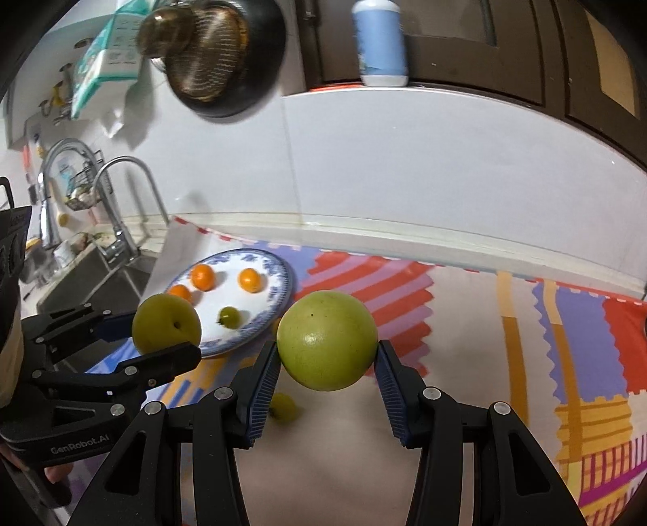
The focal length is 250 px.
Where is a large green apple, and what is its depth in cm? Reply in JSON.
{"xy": [326, 340], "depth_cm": 9.7}
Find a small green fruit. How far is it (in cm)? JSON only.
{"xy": [284, 407], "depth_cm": 18.9}
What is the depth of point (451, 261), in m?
0.321
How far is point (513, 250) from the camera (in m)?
0.282
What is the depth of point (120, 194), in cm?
52.9
